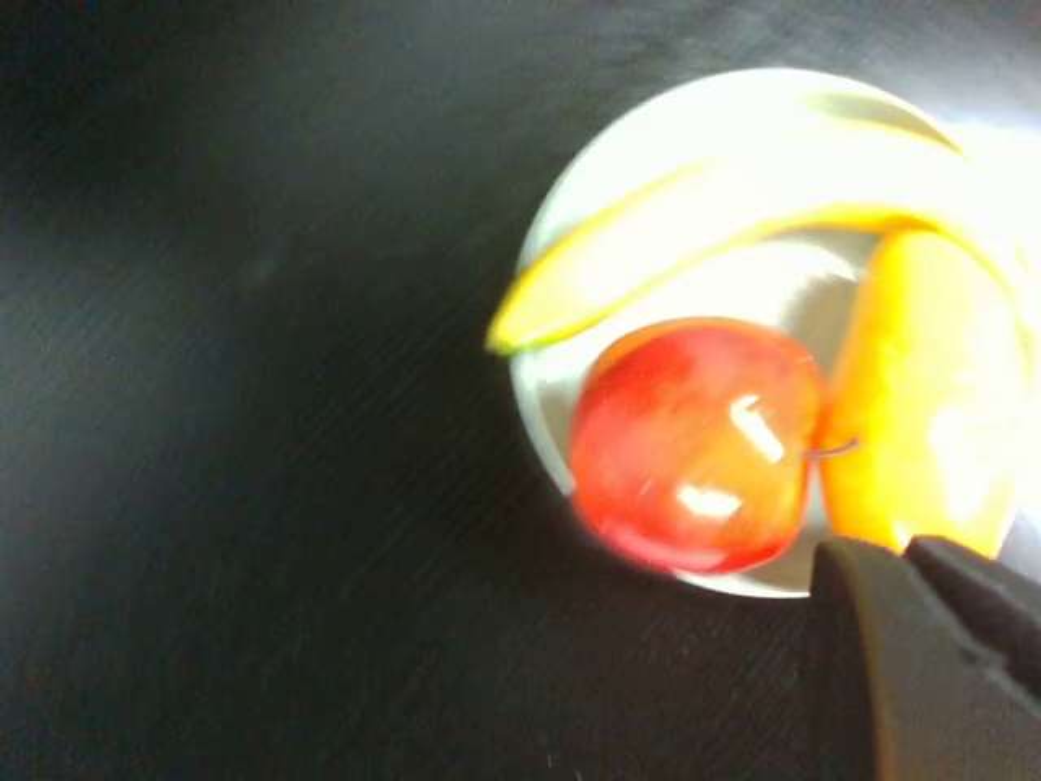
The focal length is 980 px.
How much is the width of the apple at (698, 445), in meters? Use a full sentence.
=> From the image, the width of the apple at (698, 445) is estimated at 0.070 meters.
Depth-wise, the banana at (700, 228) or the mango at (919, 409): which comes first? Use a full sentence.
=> Of the banana at (700, 228) and the mango at (919, 409), the shallower in depth is the mango.
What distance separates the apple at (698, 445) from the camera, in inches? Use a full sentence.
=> The apple at (698, 445) appears at a camera distance of 10.8 inches.
